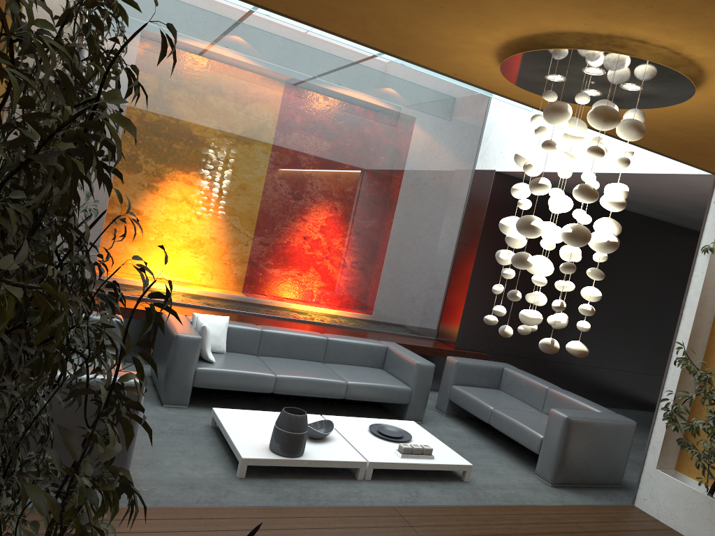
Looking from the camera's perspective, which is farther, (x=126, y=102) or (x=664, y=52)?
(x=664, y=52)

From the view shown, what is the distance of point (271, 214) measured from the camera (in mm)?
7386

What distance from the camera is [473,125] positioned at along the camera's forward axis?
27.5 ft

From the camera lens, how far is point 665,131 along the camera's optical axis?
4.30 metres

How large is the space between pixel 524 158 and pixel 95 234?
4851 millimetres

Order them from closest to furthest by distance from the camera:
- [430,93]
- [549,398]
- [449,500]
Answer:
[449,500] → [549,398] → [430,93]

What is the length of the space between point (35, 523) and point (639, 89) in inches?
130

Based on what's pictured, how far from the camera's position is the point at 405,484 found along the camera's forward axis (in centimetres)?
489

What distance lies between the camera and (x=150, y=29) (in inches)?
257

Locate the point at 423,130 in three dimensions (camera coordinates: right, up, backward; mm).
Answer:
(860, 1797, -8070)

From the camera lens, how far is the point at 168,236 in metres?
6.93

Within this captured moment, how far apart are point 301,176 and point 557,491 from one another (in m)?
4.41

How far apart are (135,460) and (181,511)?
763mm

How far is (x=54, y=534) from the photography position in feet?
3.44

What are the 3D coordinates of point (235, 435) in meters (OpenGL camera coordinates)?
(-0.93, -1.28, -4.73)

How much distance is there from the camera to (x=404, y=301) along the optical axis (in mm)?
8339

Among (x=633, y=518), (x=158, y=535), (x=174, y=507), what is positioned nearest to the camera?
(x=158, y=535)

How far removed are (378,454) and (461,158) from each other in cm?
470

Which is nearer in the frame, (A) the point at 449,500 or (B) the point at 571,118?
(B) the point at 571,118

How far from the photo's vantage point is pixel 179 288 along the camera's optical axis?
23.2 ft

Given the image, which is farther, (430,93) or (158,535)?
(430,93)

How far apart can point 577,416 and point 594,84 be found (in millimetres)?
3280

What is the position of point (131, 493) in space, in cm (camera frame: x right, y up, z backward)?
(-37, -36, -100)
